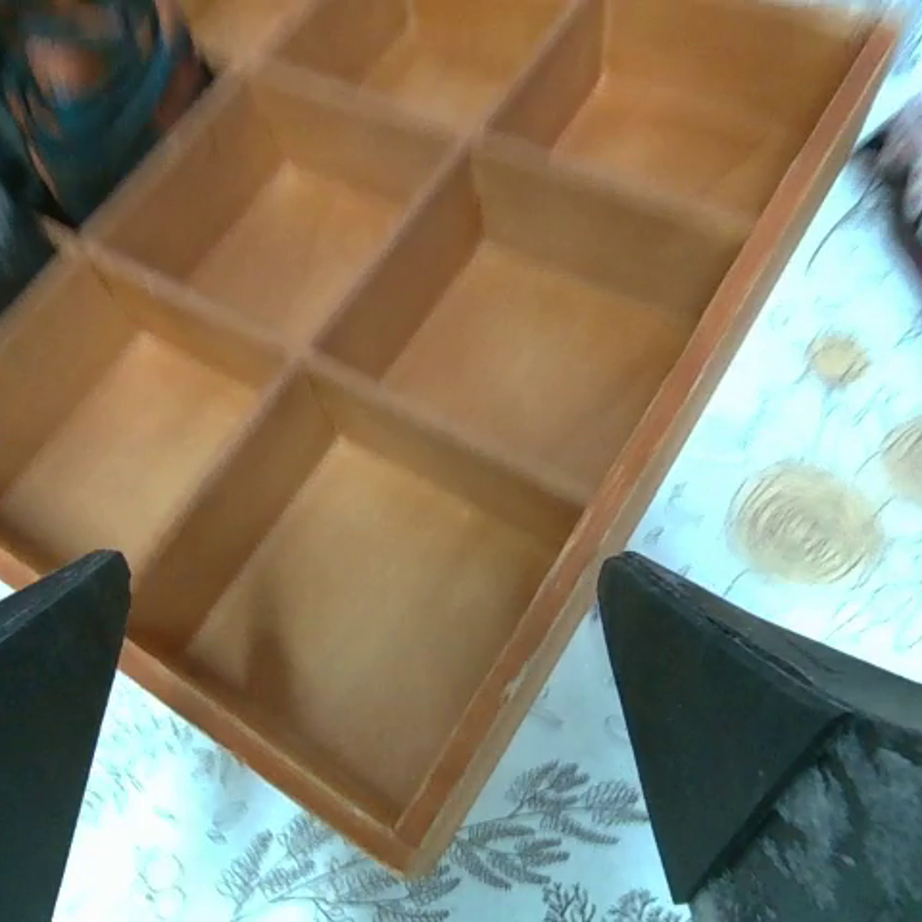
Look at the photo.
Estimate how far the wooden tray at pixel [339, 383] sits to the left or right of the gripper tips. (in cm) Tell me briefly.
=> 0.6 centimetres to the left or so.
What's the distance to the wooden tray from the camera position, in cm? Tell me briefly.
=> 21.2 centimetres from the camera.
